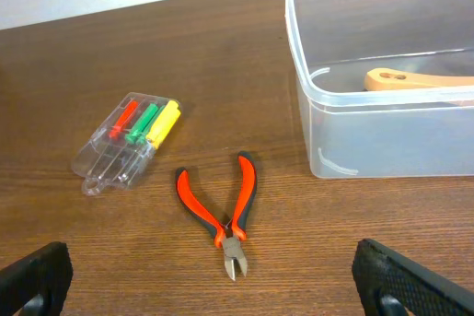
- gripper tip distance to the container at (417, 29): 34.3 cm
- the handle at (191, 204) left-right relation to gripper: left
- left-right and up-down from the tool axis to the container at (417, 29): 21.3 cm to the right, 5.1 cm up
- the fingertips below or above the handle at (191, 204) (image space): below
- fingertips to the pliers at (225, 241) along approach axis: 9.8 cm
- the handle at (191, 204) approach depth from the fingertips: 12.9 cm
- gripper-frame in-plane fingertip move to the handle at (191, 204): 1.8 cm to the left, 7.5 cm down
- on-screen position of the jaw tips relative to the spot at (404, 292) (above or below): above
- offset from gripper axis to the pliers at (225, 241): 0.9 cm to the right, 8.5 cm down
